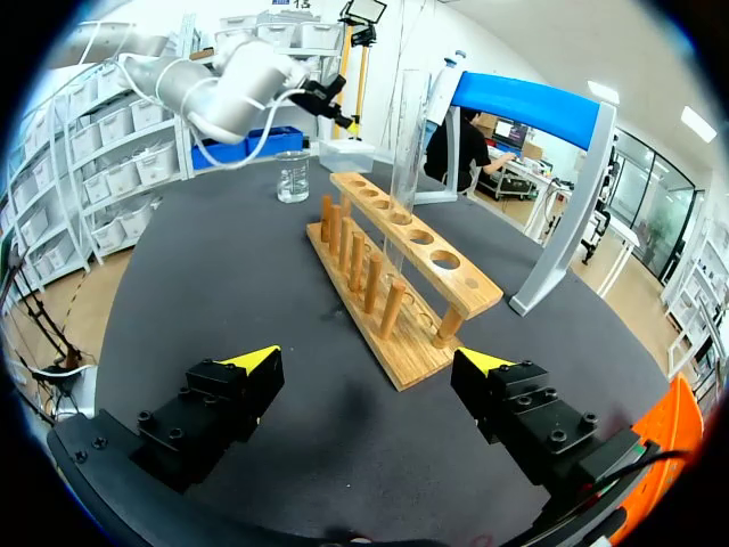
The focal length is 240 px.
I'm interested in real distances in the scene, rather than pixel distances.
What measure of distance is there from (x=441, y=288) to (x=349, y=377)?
0.325 ft

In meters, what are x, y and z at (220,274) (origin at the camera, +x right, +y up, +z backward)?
(-0.177, -0.009, -0.247)

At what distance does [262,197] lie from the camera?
1.366ft

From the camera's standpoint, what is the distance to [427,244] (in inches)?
7.61

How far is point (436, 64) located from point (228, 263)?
124.32 inches

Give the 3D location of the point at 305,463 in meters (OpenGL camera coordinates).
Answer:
(-0.042, -0.131, -0.116)

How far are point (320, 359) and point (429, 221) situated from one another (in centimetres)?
29.5

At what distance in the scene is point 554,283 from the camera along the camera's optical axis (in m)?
0.276

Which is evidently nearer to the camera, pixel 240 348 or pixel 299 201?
pixel 240 348

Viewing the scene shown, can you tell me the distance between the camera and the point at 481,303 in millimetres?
132

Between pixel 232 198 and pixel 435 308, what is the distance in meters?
0.419

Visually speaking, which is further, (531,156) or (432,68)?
(531,156)

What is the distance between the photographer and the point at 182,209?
0.372 metres

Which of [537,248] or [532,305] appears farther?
[537,248]

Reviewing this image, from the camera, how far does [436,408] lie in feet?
0.514

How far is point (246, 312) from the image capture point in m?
0.211

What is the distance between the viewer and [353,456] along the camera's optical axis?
124mm

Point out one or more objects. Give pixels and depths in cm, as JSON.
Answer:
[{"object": "rack", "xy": [399, 286], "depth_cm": 15.5}]
